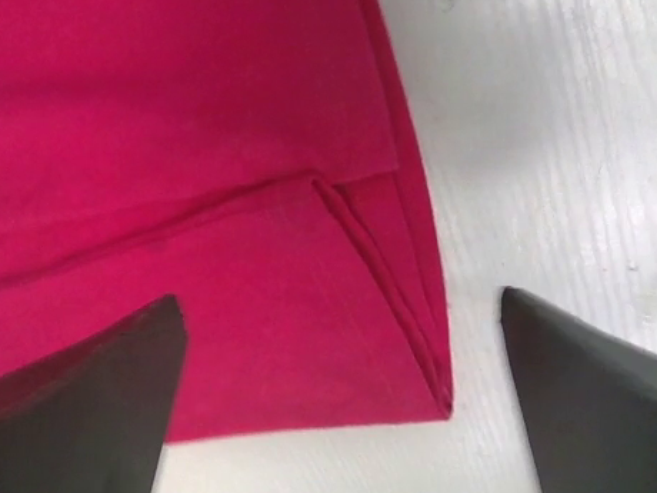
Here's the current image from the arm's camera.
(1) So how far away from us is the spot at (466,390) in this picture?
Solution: 240mm
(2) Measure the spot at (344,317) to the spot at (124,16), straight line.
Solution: 145mm
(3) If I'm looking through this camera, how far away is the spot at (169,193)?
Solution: 234mm
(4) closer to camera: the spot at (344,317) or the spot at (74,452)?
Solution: the spot at (74,452)
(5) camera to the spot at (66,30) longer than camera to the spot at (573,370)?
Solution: yes
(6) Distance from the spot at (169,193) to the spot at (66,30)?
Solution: 72mm
